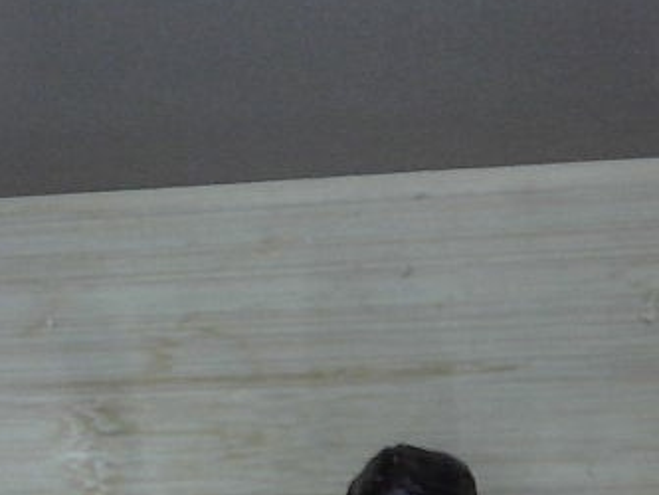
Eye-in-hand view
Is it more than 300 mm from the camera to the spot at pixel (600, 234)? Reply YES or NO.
NO

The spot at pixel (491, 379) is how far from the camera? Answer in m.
Looking through the camera, the spot at pixel (491, 379) is about 0.182 m away.

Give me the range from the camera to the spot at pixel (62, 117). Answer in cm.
The depth of the spot at pixel (62, 117) is 19.8 cm.

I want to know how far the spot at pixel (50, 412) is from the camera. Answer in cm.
Seen from the camera, the spot at pixel (50, 412) lies at a depth of 19.0 cm.

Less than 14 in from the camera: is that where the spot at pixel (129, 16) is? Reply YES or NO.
YES

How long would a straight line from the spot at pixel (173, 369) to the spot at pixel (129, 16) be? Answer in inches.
The vector from the spot at pixel (173, 369) to the spot at pixel (129, 16) has a length of 2.9 in.

